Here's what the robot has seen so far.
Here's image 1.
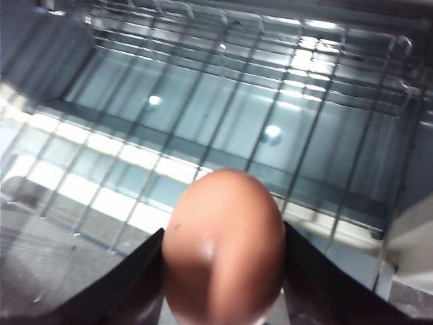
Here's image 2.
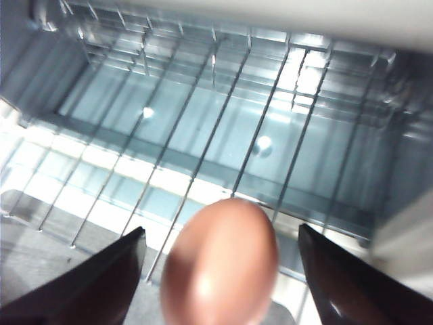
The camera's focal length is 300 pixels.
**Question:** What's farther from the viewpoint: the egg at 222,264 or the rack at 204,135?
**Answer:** The rack

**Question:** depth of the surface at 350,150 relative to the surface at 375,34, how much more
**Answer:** Approx. 66 mm

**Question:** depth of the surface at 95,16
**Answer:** Approx. 261 mm

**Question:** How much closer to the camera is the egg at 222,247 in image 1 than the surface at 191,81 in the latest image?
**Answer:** 170 mm

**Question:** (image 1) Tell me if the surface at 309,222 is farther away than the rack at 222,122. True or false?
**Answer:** False

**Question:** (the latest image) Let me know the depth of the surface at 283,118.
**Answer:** Approx. 230 mm

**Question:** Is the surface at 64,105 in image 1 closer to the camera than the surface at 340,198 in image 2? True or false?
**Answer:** False

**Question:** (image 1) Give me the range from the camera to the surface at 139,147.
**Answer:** Approx. 219 mm

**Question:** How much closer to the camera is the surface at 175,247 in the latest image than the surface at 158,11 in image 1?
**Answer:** 140 mm

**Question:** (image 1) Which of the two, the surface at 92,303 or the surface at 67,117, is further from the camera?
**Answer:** The surface at 67,117

